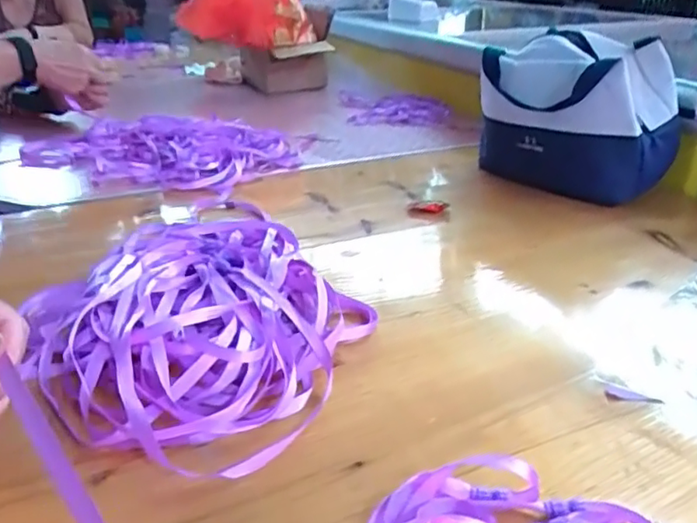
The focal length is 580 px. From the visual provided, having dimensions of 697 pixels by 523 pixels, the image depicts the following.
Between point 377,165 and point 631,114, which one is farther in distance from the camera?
point 377,165

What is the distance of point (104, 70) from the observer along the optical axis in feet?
3.341

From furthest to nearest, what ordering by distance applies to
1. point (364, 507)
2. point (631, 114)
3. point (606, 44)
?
point (606, 44), point (631, 114), point (364, 507)

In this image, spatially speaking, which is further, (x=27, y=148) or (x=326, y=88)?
(x=326, y=88)

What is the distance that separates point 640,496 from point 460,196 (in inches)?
18.71

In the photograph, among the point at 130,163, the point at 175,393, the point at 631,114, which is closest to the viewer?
the point at 175,393

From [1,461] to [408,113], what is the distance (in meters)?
0.942

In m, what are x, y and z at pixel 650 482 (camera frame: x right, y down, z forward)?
(0.178, 0.131, 0.344)

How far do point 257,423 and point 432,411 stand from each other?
0.388 feet

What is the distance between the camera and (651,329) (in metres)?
0.475

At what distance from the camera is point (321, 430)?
38.1 cm

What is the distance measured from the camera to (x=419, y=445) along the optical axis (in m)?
0.373

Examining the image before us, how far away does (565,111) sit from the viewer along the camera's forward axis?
724mm

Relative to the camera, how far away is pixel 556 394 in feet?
1.352

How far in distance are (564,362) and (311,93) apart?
3.452ft

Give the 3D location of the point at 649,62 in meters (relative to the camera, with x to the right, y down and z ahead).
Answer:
(0.385, -0.254, 0.745)

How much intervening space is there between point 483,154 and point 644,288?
367 mm

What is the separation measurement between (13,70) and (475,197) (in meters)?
0.683

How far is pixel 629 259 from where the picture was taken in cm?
61.0

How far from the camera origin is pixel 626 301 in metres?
0.516

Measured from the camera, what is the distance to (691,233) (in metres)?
0.682

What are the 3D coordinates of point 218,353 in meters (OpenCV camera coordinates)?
(-0.089, 0.063, 0.399)
